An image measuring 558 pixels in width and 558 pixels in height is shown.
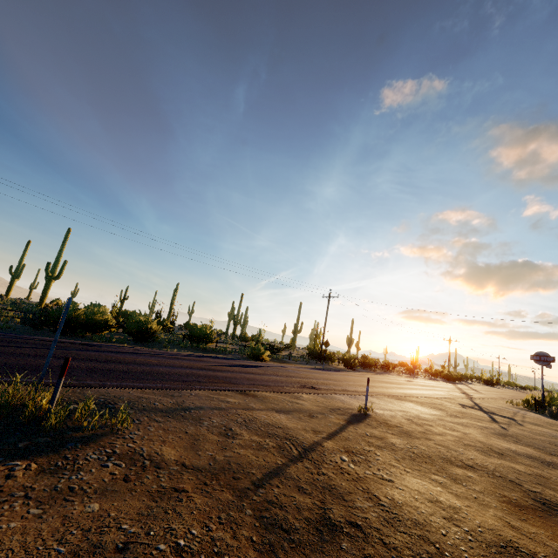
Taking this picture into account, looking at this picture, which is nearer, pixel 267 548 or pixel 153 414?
pixel 267 548

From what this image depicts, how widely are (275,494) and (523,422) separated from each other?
17.6m

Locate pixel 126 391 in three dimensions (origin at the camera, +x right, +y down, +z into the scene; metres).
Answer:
(-3.47, 2.56, 6.37)

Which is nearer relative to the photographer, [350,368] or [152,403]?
[152,403]

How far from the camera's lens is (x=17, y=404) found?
14.6 ft

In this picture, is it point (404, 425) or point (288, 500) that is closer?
point (288, 500)

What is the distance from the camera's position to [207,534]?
257 centimetres

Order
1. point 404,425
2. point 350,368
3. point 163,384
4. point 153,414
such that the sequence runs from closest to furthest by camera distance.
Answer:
1. point 153,414
2. point 163,384
3. point 404,425
4. point 350,368

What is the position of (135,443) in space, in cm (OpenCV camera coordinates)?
(-204, 233, 396)

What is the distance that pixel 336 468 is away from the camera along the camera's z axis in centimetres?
457

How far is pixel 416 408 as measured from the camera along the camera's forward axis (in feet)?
40.0

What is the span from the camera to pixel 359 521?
10.6ft

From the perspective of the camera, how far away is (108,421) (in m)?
4.54

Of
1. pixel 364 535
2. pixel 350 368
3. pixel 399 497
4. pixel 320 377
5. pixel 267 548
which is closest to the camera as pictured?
pixel 267 548

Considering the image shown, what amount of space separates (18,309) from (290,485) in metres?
31.8

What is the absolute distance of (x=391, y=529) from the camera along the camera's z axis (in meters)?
3.24

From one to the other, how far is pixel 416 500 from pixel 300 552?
2.31 m

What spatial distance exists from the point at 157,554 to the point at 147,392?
484 centimetres

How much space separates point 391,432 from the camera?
7453 millimetres

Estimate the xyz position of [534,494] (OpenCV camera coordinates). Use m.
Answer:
(4.77, 4.04, 5.22)

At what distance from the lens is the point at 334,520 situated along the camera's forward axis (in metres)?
3.16

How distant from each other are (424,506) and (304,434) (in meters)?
2.41

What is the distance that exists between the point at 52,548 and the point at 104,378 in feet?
17.6
